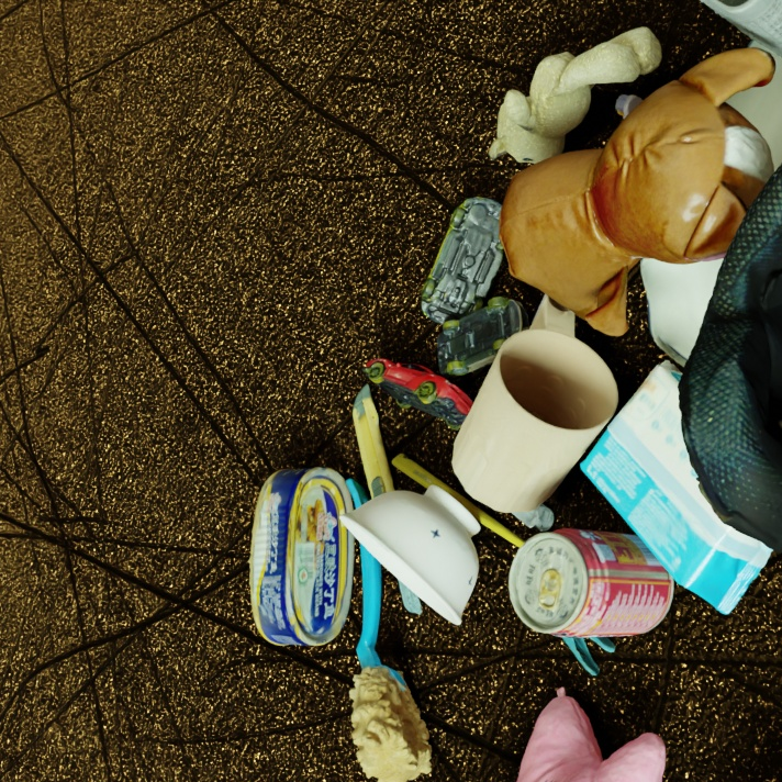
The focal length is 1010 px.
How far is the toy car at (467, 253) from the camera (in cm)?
79.1
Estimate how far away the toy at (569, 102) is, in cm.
72.0
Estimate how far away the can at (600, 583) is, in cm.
63.6
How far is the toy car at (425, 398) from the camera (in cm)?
79.9
